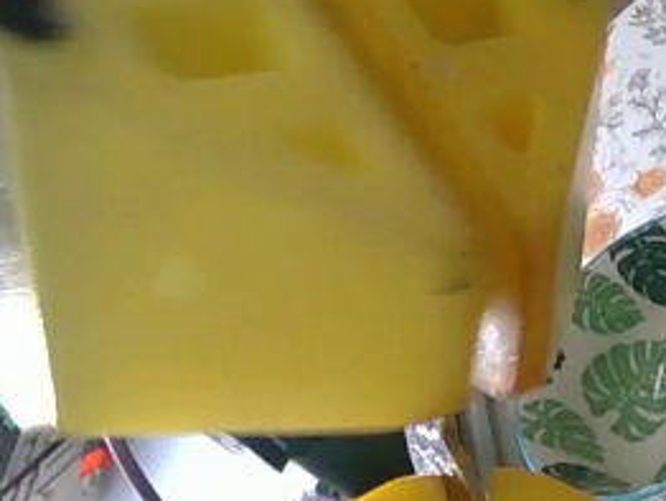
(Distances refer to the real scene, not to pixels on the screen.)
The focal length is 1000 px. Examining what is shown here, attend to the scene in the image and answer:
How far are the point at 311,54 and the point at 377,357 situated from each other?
0.02 metres

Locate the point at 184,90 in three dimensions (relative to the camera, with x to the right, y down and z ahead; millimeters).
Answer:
(-10, -11, 69)

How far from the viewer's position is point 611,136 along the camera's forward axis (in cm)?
55.8

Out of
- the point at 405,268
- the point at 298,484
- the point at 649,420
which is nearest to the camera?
the point at 405,268

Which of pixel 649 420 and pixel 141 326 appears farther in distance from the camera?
pixel 649 420

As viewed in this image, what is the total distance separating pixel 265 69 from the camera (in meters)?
0.07

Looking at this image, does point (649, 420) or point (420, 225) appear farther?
point (649, 420)

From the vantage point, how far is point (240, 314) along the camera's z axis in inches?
2.57

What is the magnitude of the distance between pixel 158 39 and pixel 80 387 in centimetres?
2.5

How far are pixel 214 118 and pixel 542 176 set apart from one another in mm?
25

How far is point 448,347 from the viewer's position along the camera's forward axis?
0.211 feet

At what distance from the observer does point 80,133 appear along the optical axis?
6.5cm

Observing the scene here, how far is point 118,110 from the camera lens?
6.6cm

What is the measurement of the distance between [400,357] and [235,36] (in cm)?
2.9

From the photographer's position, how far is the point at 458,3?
8.7 cm

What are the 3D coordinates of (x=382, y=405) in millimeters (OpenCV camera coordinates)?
(3, 10, 66)

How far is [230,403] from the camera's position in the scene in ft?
0.23

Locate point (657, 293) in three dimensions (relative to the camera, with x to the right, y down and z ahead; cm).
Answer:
(13.5, 1.8, 40.4)

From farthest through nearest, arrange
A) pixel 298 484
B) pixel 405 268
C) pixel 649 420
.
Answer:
1. pixel 298 484
2. pixel 649 420
3. pixel 405 268

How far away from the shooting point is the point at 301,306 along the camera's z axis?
0.06 metres
